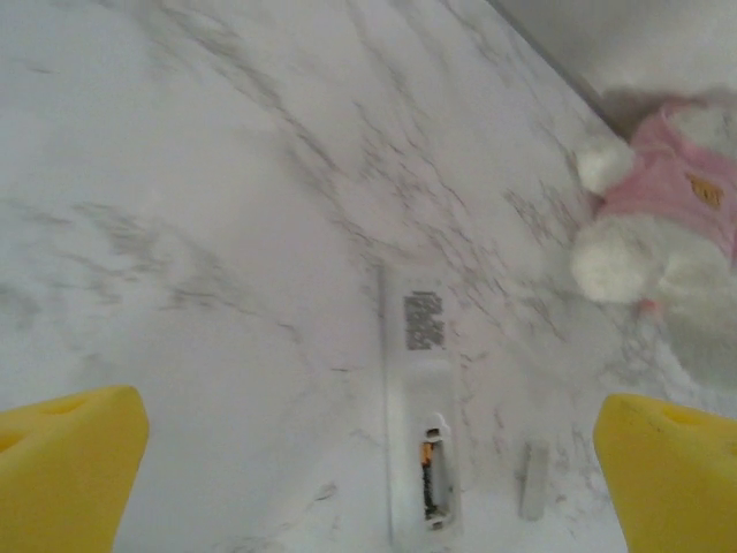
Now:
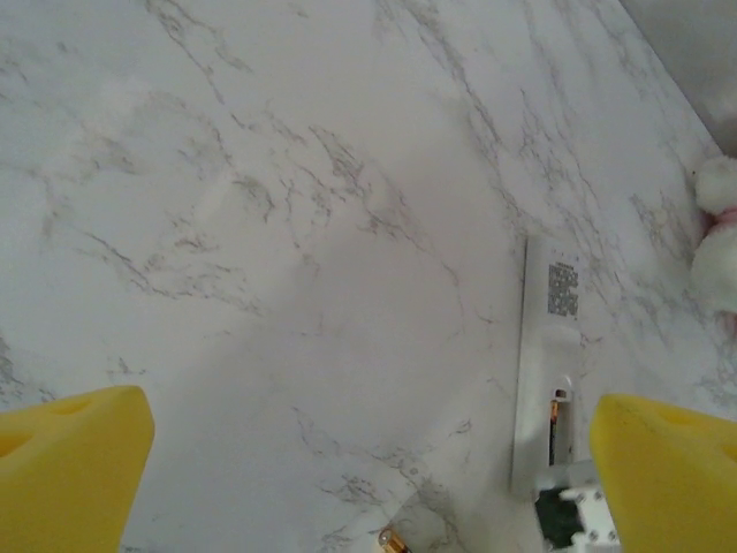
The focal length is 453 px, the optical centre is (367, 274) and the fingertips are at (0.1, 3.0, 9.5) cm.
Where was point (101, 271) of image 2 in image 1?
out of view
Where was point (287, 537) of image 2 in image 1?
out of view
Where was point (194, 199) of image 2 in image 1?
out of view
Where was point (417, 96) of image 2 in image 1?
[219, 138]
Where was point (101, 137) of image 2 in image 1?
out of view
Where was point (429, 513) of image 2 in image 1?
out of view
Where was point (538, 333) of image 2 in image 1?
[398, 375]
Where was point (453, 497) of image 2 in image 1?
out of view
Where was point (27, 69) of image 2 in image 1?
out of view
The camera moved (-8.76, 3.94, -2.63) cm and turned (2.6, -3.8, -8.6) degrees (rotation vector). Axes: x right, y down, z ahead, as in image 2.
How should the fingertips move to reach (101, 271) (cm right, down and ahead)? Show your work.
Match in image 1: out of view, so can't triangulate
Depth ≈ 19.3 cm
Right of the camera = (x − centre x) × depth ÷ focal length = (101 − 367) × 19.3 ÷ 453 = -11.3 cm
Down from the camera = (y − centre y) × depth ÷ focal length = (271 − 274) × 19.3 ÷ 453 = -0.1 cm
Offset = (right, down, depth) − fingertips = (-11.3, -0.1, 19.3) − (0.1, 3.0, 9.5) = (-11.4, -3.1, 9.8) cm
Between the fingers? no
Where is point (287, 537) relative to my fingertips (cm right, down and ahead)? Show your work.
Match in image 1: out of view, so can't triangulate
Depth ≈ 22.2 cm
Right of the camera = (x − centre x) × depth ÷ focal length = (287 − 367) × 22.2 ÷ 453 = -3.9 cm
Down from the camera = (y − centre y) × depth ÷ focal length = (537 − 274) × 22.2 ÷ 453 = 12.9 cm
Offset = (right, down, depth) − fingertips = (-3.9, 12.9, 22.2) − (0.1, 3.0, 9.5) = (-4.0, 9.9, 12.7) cm
Between the fingers? no
